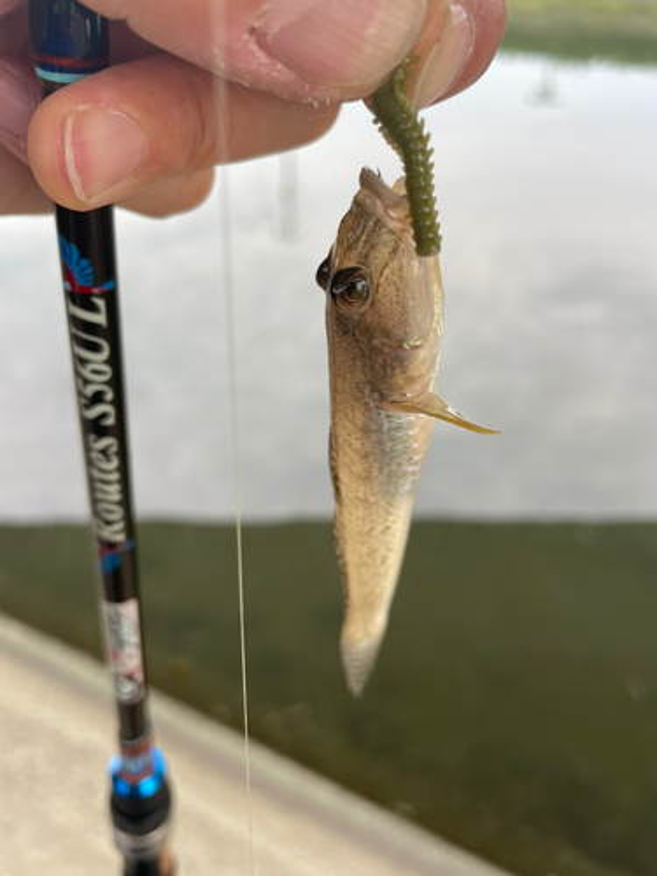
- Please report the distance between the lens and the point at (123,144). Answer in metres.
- Looks like 0.20 metres.
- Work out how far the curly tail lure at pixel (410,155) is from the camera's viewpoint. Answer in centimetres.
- 16 centimetres from the camera.
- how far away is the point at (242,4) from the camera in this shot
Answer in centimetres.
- 17 centimetres, roughly.
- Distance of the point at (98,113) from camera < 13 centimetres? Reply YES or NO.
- NO
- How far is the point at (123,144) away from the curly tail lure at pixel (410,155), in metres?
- Around 0.06 metres, point to point.
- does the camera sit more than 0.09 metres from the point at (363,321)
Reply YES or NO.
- YES
